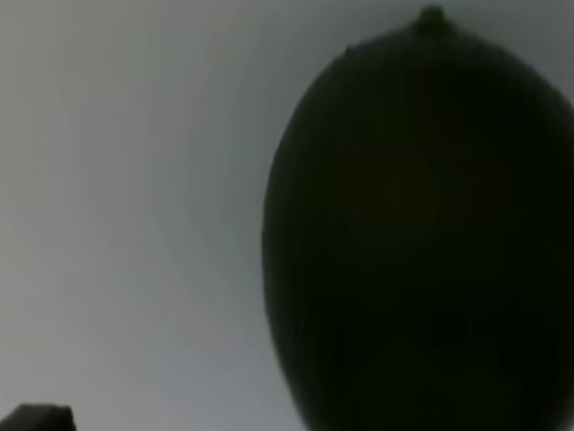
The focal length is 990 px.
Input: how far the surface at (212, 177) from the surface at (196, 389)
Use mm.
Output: 45 mm
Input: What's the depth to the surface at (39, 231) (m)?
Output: 0.209 m
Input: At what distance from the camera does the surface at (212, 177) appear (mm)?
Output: 204 mm
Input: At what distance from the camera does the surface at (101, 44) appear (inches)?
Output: 8.0 in
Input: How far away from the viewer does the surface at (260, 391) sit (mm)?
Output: 210 mm
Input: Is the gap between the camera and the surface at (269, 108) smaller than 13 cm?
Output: no
